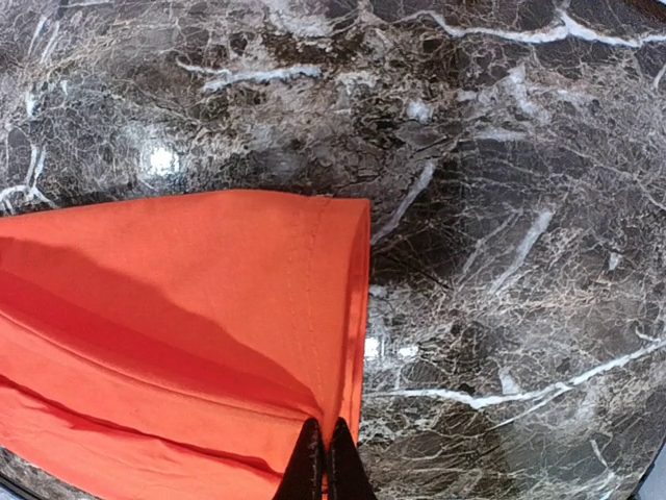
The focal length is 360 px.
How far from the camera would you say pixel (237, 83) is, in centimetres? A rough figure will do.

roughly 13 cm

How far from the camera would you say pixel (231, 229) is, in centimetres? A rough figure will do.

roughly 13 cm

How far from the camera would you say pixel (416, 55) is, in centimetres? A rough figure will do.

roughly 12 cm

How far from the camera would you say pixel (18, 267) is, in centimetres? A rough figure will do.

roughly 16 cm

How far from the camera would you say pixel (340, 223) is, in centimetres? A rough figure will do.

roughly 12 cm

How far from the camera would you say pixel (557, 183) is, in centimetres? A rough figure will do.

roughly 12 cm

